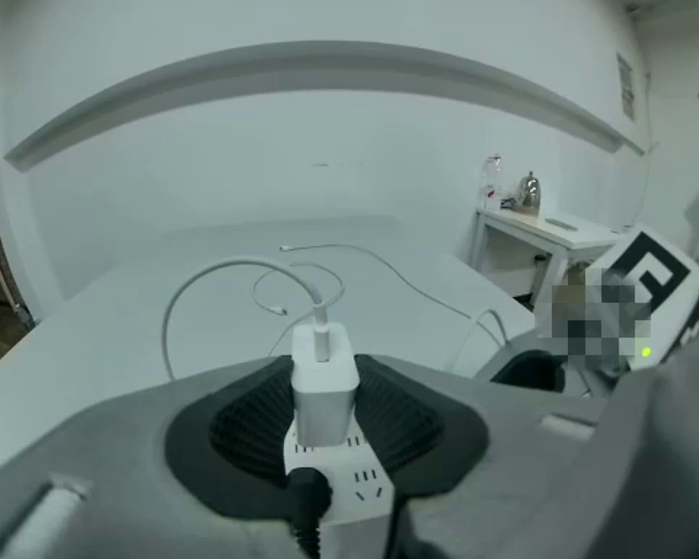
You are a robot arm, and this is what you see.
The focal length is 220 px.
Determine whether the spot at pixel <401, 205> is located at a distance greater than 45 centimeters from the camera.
Yes.
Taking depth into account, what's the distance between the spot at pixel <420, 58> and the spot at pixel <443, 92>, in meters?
About 0.207 meters.
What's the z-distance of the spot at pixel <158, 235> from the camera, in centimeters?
About 92.2 centimeters.
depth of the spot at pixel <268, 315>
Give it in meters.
About 0.356 meters.
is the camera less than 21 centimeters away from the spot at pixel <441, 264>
No.
